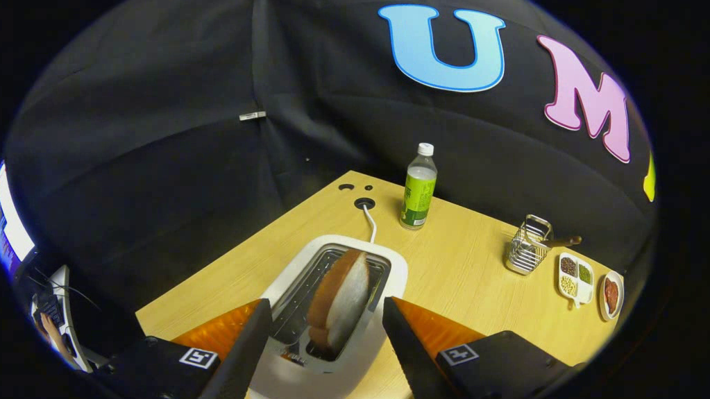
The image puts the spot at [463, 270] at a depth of 0.39 metres.
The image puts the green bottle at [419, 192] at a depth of 0.45 metres.
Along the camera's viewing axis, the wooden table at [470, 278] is 0.37 metres out.
